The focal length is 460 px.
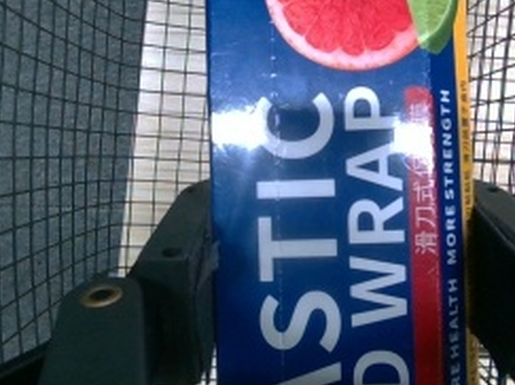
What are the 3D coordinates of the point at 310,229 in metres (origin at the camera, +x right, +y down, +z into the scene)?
(0.010, 0.007, 0.083)

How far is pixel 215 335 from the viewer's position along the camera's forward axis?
8.5 centimetres

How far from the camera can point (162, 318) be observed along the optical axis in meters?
0.076

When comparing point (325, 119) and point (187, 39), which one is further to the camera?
point (187, 39)

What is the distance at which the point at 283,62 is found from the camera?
0.083m

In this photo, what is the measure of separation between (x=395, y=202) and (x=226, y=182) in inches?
1.22

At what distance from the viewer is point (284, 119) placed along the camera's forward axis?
0.083 metres

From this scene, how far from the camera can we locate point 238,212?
0.276 feet

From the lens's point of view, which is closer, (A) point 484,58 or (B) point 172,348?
(B) point 172,348

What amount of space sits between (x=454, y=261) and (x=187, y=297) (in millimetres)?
47

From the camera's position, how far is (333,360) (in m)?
0.082

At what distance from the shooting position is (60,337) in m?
0.063

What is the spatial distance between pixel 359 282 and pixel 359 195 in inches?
0.62

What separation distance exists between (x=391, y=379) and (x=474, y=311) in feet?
0.067

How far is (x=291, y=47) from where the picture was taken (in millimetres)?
83

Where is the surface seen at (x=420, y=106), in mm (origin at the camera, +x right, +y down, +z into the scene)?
(30, -16, 81)
